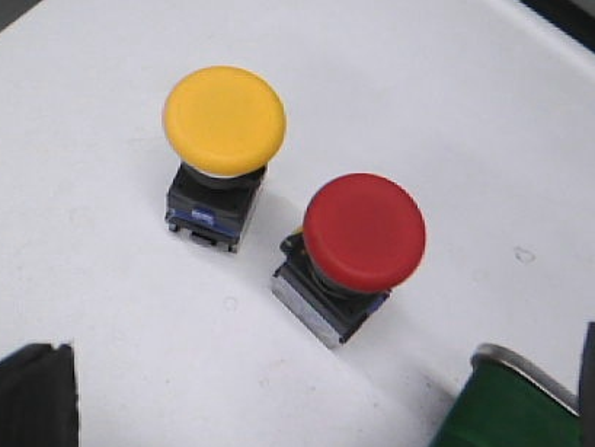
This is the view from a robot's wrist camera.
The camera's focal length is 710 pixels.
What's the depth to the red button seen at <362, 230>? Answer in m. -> About 0.218 meters
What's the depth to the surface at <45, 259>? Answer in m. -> About 0.275 meters
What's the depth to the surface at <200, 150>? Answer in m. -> About 0.221 meters
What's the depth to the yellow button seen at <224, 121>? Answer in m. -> About 0.226 meters
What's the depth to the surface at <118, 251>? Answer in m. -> About 0.281 meters
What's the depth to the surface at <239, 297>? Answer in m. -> About 0.281 meters
